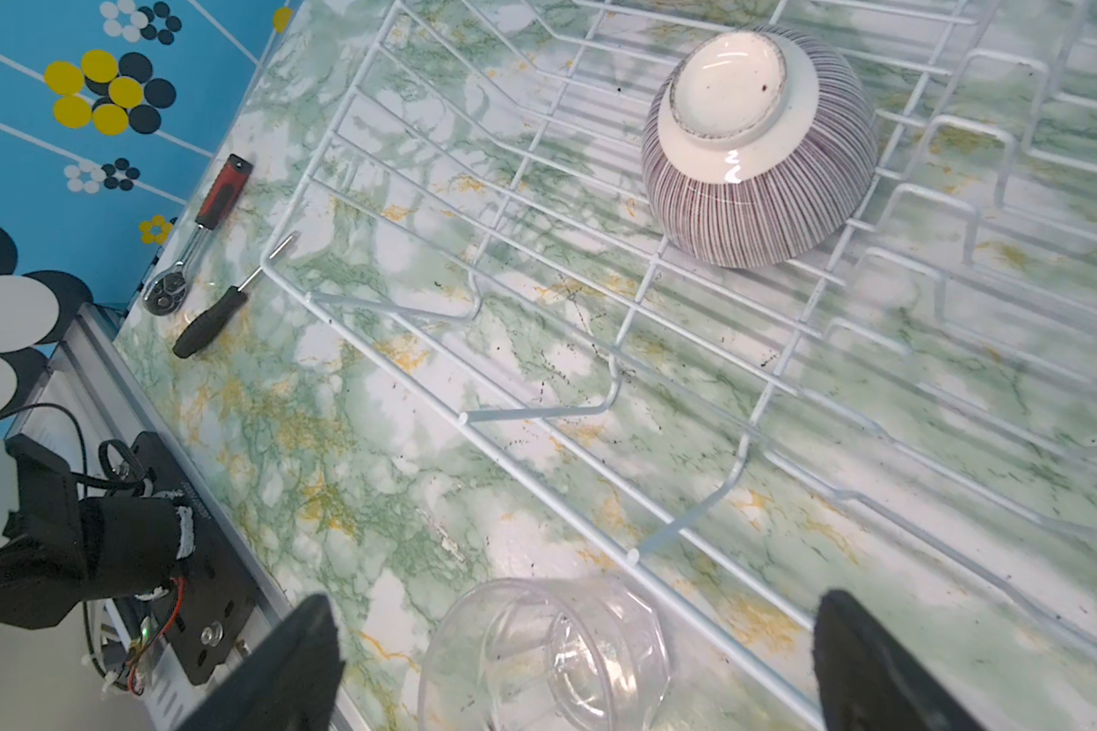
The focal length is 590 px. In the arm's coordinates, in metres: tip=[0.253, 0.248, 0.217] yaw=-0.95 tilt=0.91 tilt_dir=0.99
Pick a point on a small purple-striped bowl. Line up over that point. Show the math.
Small purple-striped bowl: at (757, 132)
Spot straight below the gripper: (761, 559)
Offset right in the picture ≈ 0.029 m
Offset up in the picture ≈ 0.153 m
Picture right, in the arm's axes = (cos(yaw), sin(yaw)) = (cos(-0.95), sin(-0.95)) = (0.582, -0.813)
Picture up, in the arm's axes = (-sin(yaw), cos(yaw)) = (0.813, 0.582)
Move = offset right × picture right + offset up × picture up = 0.029 × (0.582, -0.813) + 0.153 × (0.813, 0.582) = (0.141, 0.065) m
Goal = tip + move = (0.253, 0.248) + (0.141, 0.065) = (0.394, 0.313) m
Distance to move = √(0.141² + 0.065²) = 0.155 m
Lined up to begin with (within 0.02 m)? 0.155 ≥ 0.02, so no
